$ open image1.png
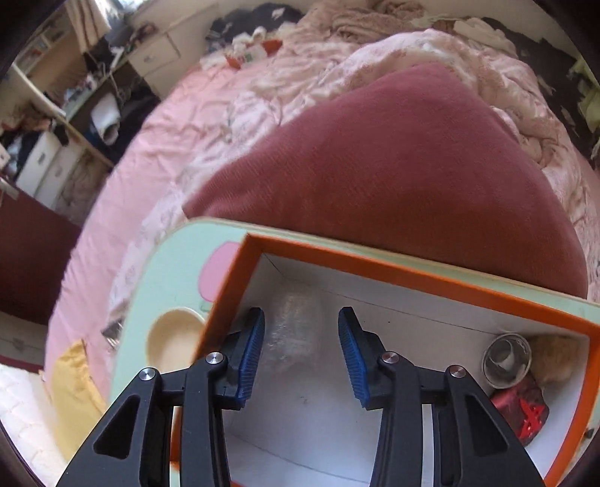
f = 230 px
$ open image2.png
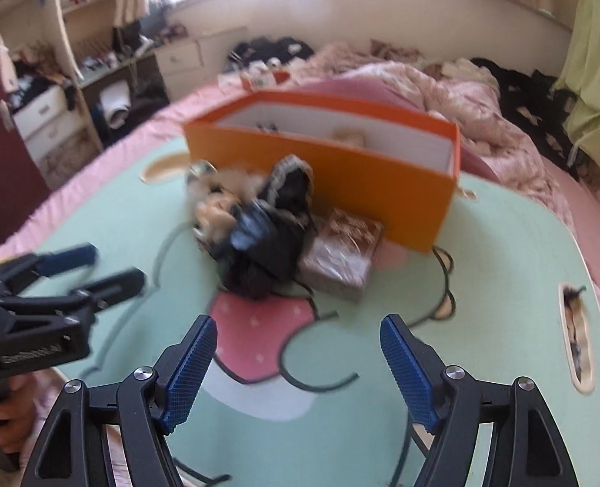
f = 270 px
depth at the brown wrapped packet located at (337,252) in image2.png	0.160 metres.
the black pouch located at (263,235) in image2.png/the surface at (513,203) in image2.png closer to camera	The black pouch located at (263,235) in image2.png.
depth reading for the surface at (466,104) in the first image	0.124 metres.
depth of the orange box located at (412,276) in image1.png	0.082 metres.
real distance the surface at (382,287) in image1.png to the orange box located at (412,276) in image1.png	0.022 metres.
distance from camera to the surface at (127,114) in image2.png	1.292 metres.
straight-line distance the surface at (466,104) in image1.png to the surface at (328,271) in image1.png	0.185 metres.
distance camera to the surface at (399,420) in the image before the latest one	0.047 metres.
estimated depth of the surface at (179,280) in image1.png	0.177 metres.
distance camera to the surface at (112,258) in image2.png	0.189 metres.
